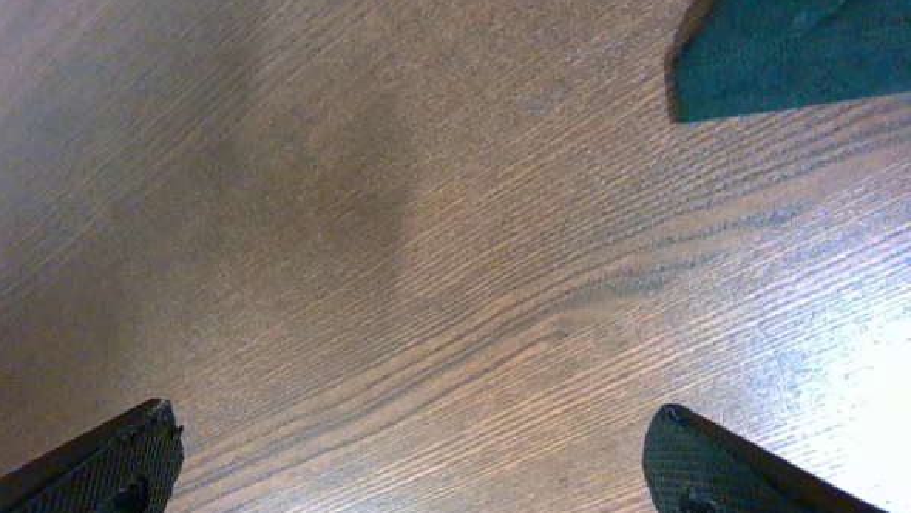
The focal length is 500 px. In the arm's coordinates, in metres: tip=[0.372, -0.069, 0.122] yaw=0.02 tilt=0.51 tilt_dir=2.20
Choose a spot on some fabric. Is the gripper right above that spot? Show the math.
Fabric: at (799, 44)
Going straight down, the gripper lands at: (504, 318)
Offset right in the picture ≈ 0.107 m
Offset up in the picture ≈ 0.107 m
Picture right, in the arm's axes = (cos(yaw), sin(yaw)) = (cos(0.02), sin(0.02)) = (1.000, 0.020)
Picture up, in the arm's axes = (-sin(yaw), cos(yaw)) = (-0.020, 1.000)
Move = offset right × picture right + offset up × picture up = 0.107 × (1.000, 0.020) + 0.107 × (-0.020, 1.000) = (0.105, 0.109) m
Target = tip + move = (0.372, -0.069) + (0.105, 0.109) = (0.477, 0.040) m
Distance to move = √(0.105² + 0.109²) = 0.151 m
Lined up (within 0.02 m)? 0.151 ≥ 0.02, so no
